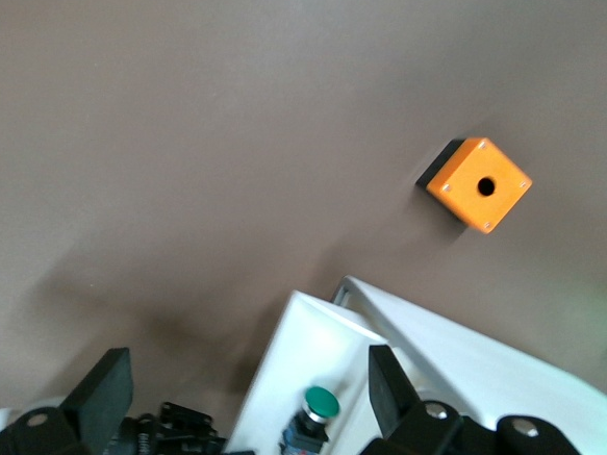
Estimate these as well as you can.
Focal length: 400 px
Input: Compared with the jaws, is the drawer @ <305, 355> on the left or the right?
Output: Right
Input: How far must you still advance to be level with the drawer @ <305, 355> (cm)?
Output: 24.0 centimeters
